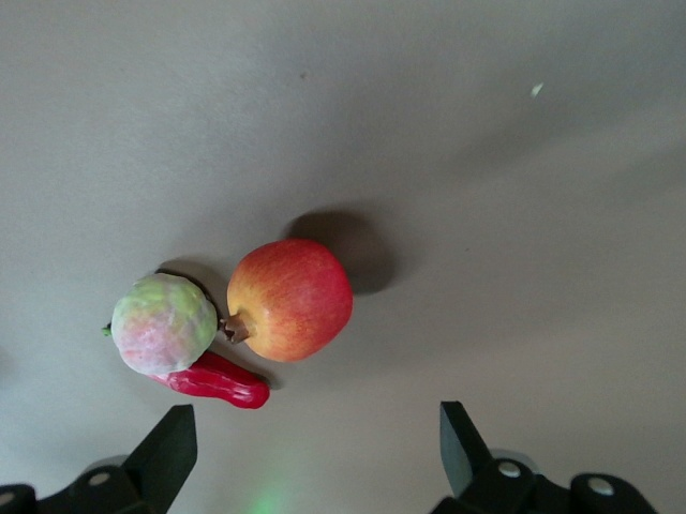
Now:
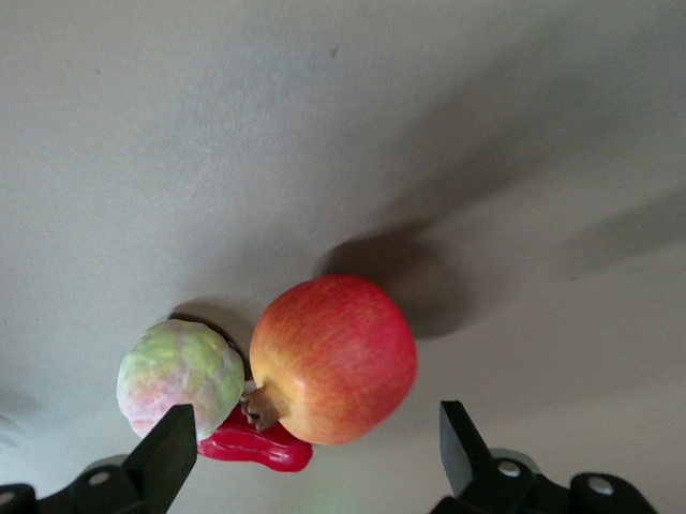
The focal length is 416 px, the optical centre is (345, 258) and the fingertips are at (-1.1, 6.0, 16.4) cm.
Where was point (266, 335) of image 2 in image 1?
[241, 276]
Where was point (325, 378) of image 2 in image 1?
[283, 305]
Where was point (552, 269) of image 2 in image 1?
[456, 241]
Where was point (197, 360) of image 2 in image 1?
[181, 304]
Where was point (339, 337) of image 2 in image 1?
[295, 278]
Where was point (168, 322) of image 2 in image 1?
[156, 275]
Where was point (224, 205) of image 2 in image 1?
[212, 180]
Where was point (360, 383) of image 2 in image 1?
[308, 311]
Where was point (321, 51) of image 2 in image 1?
[293, 74]
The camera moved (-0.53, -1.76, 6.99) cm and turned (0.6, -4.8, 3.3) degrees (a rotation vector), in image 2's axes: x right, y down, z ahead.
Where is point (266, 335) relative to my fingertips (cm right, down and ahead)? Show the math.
Match in image 1: (241, 276)
Lens distortion: small
Corrected for the turn = (241, 276) rotated by (-0.6, 4.8, -3.3) degrees = (279, 285)
Shift in y = 285 − 335 = -50 px
Pixels from centre = 285 − 258 = 27 px
Depth = (focal length × move down − pixels from centre × move ahead) / shift = (416 × (-1.76) − 27 × 6.99) / (-50) = (-732.16 − 188.73) / (-50) = -920.89 / (-50) = 18.4 cm
Right of the camera = (x − centre x) × depth / focal length = (266 − 345) × 18.4 / 416 = -3.5 cm
Down from the camera = (y − centre y) × depth / focal length = (335 − 258) × 18.4 / 416 = 3.4 cm
Offset = (right, down, depth) − fingertips = (-3.5, 3.4, 18.4) − (-1.1, 6.0, 16.4) = (-2.4, -2.6, 2.0) cm
Between the fingers? no
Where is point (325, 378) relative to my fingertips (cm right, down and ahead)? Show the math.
Match in image 1: (283, 305)
Lens distortion: small
Corrected for the turn = (283, 305) rotated by (-0.6, 4.8, -3.3) degrees = (321, 311)
Shift in y = 311 − 378 = -67 px
Pixels from centre = 311 − 258 = 53 px
Depth = (focal length × move down − pixels from centre × move ahead) / shift = (416 × (-1.76) − 53 × 6.99) / (-67) = (-732.16 − 370.47) / (-67) = -1102.63 / (-67) = 16.5 cm
Right of the camera = (x − centre x) × depth / focal length = (325 − 345) × 16.5 / 416 = -0.8 cm
Down from the camera = (y − centre y) × depth / focal length = (378 − 258) × 16.5 / 416 = 4.8 cm
Offset = (right, down, depth) − fingertips = (-0.8, 4.8, 16.5) − (-1.1, 6.0, 16.4) = (0.3, -1.2, 0.1) cm
Between the fingers? maybe
